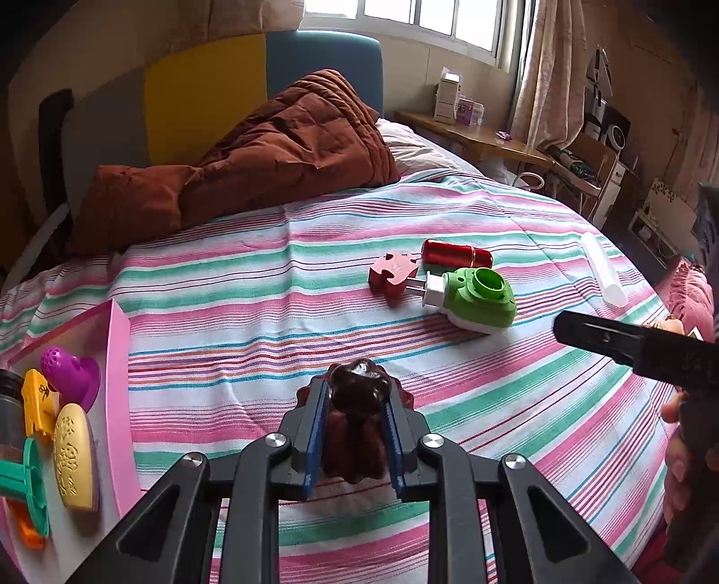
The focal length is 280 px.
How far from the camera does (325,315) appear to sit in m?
0.210

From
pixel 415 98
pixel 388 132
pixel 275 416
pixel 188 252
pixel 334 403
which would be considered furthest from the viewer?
pixel 415 98

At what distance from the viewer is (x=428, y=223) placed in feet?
1.020

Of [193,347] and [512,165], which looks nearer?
[193,347]

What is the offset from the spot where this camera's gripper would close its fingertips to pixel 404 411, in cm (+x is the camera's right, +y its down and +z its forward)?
(1.8, -0.1, -4.0)

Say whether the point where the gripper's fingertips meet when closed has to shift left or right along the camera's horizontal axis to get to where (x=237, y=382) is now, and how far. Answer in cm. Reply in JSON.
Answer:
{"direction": "left", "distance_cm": 7.5}

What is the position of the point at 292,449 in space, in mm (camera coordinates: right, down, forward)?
(-18, 39, 72)

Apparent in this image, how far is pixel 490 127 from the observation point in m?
1.073

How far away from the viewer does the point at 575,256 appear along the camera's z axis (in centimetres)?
31.3

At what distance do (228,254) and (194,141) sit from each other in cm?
65.2

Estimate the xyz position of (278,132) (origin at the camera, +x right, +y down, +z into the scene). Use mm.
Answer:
(-115, -279, 346)

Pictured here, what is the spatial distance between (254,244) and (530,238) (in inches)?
14.24

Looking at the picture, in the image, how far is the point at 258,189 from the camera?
0.947 ft

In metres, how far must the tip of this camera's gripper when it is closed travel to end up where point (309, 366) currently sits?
0.056

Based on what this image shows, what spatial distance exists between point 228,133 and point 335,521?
2.057ft

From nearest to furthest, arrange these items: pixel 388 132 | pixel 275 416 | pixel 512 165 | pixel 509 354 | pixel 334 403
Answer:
pixel 334 403 → pixel 275 416 → pixel 509 354 → pixel 388 132 → pixel 512 165

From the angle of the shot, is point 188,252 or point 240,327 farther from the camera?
point 188,252

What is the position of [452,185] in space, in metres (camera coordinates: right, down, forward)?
(0.163, -0.212, 0.401)

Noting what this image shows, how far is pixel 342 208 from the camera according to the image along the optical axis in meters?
0.301

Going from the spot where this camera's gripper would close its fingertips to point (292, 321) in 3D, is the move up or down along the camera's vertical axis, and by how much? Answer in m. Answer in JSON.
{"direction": "up", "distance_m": 0.029}

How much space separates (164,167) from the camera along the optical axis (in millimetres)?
248

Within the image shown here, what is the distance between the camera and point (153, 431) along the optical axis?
0.129 meters

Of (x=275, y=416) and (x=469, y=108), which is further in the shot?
(x=469, y=108)

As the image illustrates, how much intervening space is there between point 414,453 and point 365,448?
3.8 cm

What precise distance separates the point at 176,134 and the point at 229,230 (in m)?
0.630

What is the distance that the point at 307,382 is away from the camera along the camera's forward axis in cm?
17.0

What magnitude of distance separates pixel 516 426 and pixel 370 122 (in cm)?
48.2
